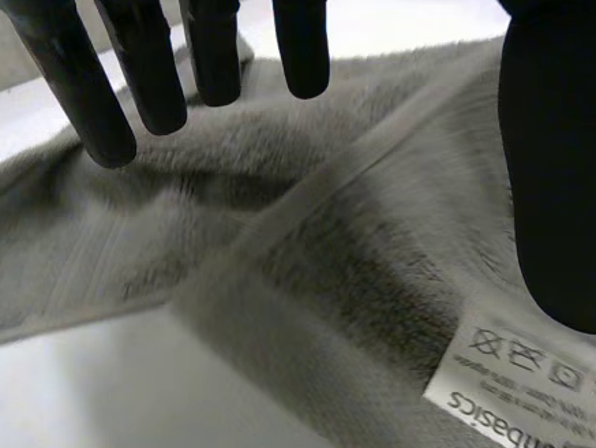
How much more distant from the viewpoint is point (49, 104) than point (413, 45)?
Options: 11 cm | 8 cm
11 cm
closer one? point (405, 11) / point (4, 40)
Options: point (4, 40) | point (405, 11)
point (405, 11)
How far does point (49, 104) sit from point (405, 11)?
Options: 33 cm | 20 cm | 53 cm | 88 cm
33 cm
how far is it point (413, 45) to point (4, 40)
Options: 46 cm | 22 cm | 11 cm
46 cm
